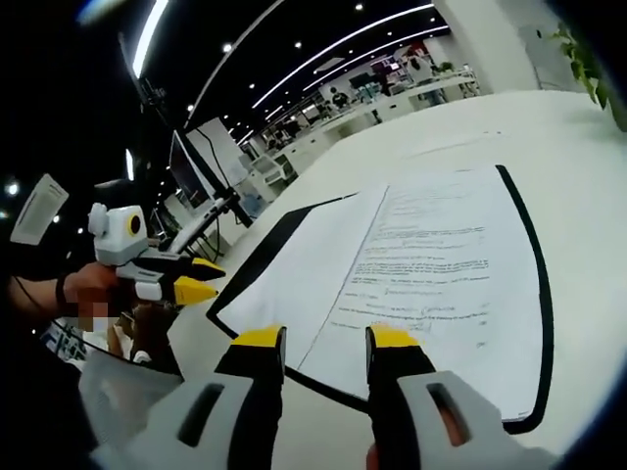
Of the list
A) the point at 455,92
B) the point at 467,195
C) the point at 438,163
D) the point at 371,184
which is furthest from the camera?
the point at 455,92

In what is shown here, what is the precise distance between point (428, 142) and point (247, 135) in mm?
5575

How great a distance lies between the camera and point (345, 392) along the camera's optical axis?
0.396ft

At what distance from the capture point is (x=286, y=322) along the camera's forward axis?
213 mm

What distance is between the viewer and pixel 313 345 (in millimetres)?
172

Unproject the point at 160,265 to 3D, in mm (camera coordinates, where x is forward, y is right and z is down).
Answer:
(218, -218, 35)

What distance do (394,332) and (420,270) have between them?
9.4 cm

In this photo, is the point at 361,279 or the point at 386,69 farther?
the point at 386,69

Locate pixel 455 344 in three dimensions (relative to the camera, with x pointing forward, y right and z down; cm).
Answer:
(10.4, 8.9, 6.9)

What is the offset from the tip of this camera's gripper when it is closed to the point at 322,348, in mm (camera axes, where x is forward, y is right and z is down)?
(38, -3, 32)

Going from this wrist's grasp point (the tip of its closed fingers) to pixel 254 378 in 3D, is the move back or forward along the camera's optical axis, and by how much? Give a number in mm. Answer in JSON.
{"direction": "back", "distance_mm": 67}

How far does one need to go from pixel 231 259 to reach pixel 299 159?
2551 millimetres

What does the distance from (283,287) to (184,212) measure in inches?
221.18

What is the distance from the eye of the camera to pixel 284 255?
351 mm

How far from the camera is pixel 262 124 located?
483.8cm

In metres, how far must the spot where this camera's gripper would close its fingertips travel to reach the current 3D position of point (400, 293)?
0.08

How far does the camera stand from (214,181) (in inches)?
23.72

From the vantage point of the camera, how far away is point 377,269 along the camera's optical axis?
0.666 feet

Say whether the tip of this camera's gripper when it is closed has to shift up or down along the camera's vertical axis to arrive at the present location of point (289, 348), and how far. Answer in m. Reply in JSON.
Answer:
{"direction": "down", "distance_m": 0.044}

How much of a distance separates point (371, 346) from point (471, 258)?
12.6 centimetres

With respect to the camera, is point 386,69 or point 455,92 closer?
point 455,92

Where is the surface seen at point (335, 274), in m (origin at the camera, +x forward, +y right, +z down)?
(0.235, 0.017, 0.040)

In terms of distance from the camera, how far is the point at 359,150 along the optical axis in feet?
2.19

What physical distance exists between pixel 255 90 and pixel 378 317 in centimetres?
572.0

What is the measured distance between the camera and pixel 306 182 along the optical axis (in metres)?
0.68

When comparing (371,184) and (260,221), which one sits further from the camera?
(260,221)

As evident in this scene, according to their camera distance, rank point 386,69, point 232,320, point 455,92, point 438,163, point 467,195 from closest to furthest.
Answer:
point 467,195, point 232,320, point 438,163, point 455,92, point 386,69
